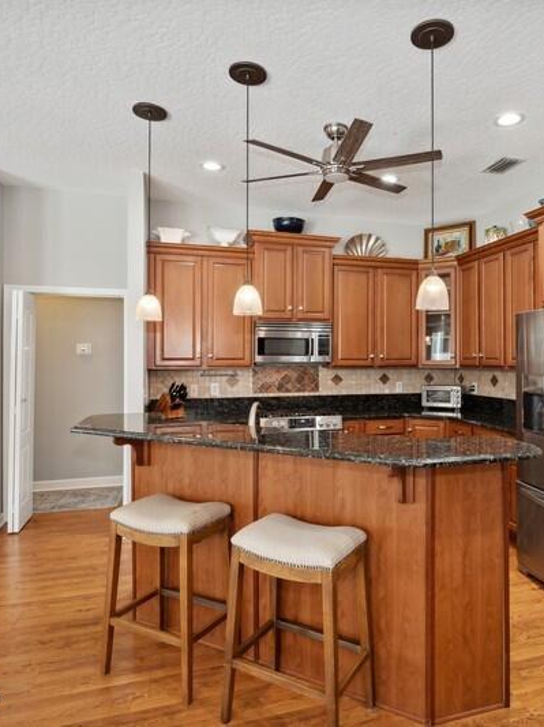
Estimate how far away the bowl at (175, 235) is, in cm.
415.5
